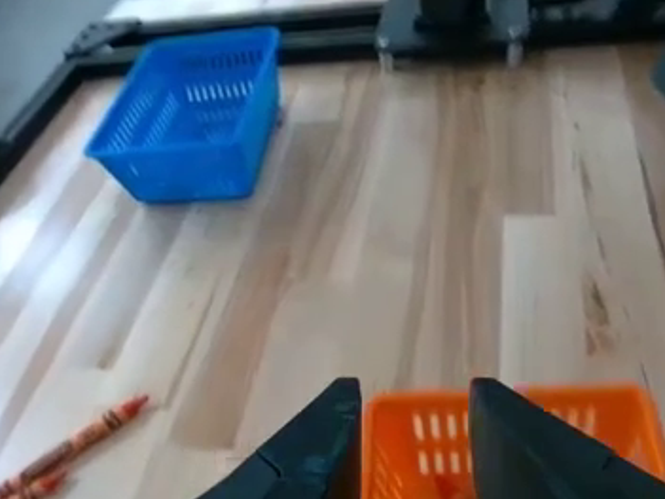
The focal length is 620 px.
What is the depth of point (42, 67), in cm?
261.2
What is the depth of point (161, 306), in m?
0.388
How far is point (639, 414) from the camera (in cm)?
23.5
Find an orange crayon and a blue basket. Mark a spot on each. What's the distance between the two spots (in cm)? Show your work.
Orange crayon: pixel (124, 412), depth ≈ 33.2 cm
Blue basket: pixel (203, 101), depth ≈ 52.8 cm
Gap across the image ≈ 23.3 cm
Depth gap = 52.8 - 33.2 = 19.6 cm
Straight-line distance = √(gap across the image² + depth gap²) = √(23.3² + 19.6²) = 30.4 cm
